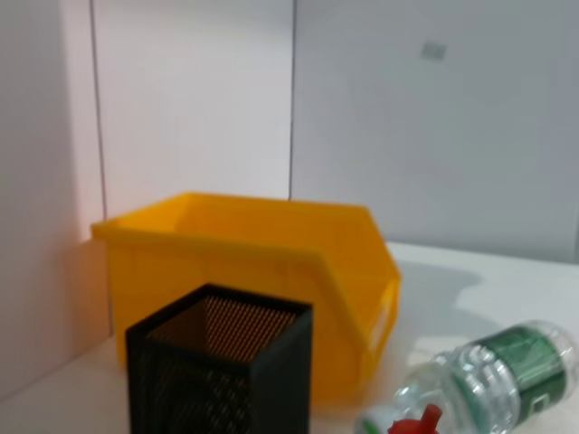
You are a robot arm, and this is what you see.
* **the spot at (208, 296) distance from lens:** 0.332 meters
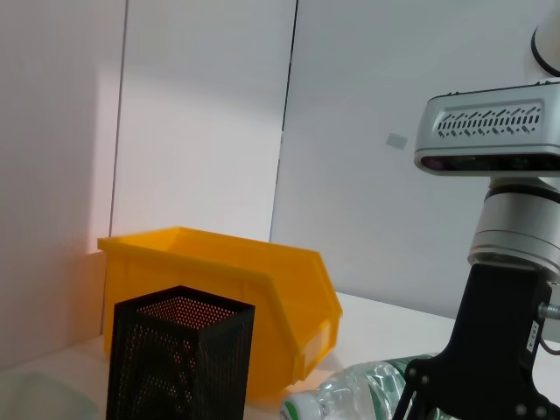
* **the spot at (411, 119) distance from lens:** 0.860 meters
